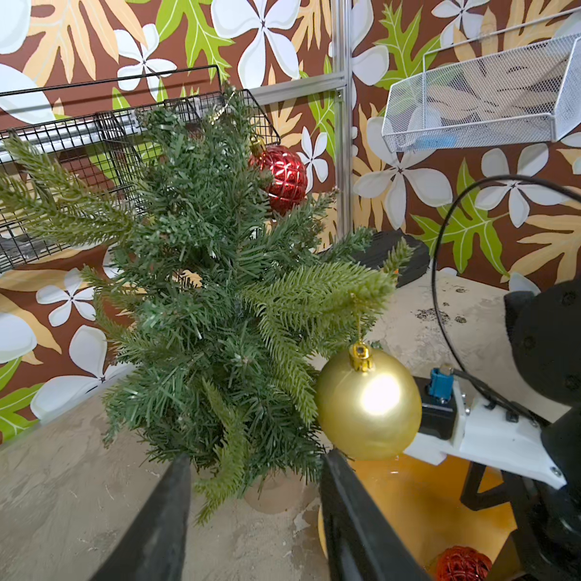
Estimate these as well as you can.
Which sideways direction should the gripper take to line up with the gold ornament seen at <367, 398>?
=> right
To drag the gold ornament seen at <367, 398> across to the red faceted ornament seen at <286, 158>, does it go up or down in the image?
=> up
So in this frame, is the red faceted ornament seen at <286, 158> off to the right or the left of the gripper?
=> right
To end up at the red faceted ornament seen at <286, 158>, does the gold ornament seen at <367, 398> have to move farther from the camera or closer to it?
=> farther
